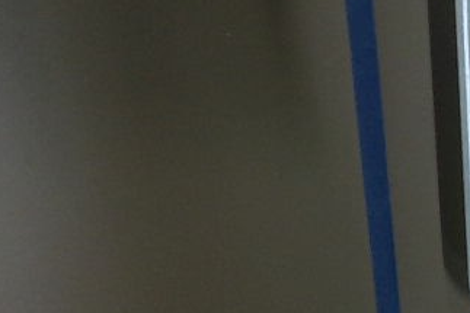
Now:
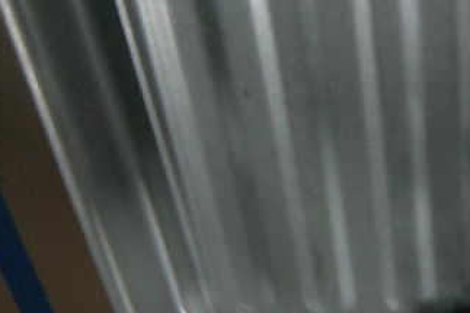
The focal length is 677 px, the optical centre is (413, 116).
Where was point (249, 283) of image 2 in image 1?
out of view
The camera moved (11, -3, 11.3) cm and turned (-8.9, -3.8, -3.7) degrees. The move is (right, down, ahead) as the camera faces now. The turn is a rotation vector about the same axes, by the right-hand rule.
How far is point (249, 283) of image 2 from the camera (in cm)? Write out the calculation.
Match in image 1: out of view, so can't triangulate
Depth ~ 17.6 cm
